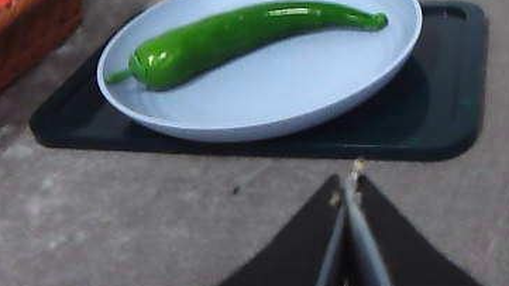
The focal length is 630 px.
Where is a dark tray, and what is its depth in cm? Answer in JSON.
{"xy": [425, 116], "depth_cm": 34.5}
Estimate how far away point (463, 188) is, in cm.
30.1
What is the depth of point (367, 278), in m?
0.101
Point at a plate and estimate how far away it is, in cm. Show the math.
Location: (281, 90)
Endpoints: (99, 86), (420, 22)
Size in the image = sqrt((420 - 99)^2 + (86 - 22)^2) = 327 px
Real size: about 19.0 cm
Depth = focal length * real size / size in the image = 630 * 19.0 / 327 = 36.6 cm
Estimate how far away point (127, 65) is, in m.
0.392
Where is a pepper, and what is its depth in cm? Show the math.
Location: (168, 59)
Endpoints: (110, 73), (351, 7)
Size in the image = sqrt((351 - 110)^2 + (73 - 7)^2) = 250 px
Real size: about 15.6 cm
Depth = focal length * real size / size in the image = 630 * 15.6 / 250 = 39.3 cm
